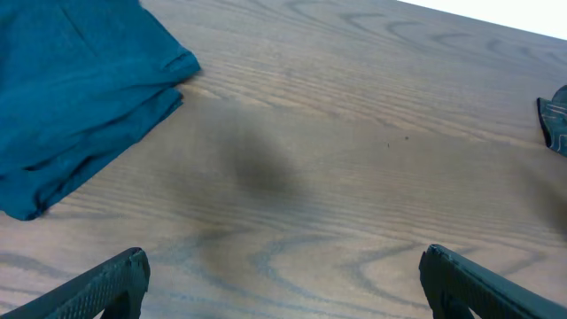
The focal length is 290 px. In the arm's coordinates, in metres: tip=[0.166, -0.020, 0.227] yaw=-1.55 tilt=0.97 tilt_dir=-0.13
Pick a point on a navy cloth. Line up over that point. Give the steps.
Navy cloth: pixel (95, 63)
Where the gripper would land: (234, 298)
Gap right in the picture ≈ -0.202 m
Gap up in the picture ≈ 0.262 m
Picture right, in the arm's axes = (cos(yaw), sin(yaw)) = (cos(-1.55), sin(-1.55)) = (0.021, -1.000)
Picture up, in the arm's axes = (-sin(yaw), cos(yaw)) = (1.000, 0.021)
Move = gap right * picture right + gap up * picture up = -0.202 * (0.021, -1.000) + 0.262 * (1.000, 0.021) = (0.258, 0.208) m
Goal = tip + move = (0.166, -0.020) + (0.258, 0.208) = (0.424, 0.188) m
Distance to move = sqrt(0.258^2 + 0.208^2) = 0.331 m
Lined up already (within 0.02 m)? 0.331 >= 0.02, so no
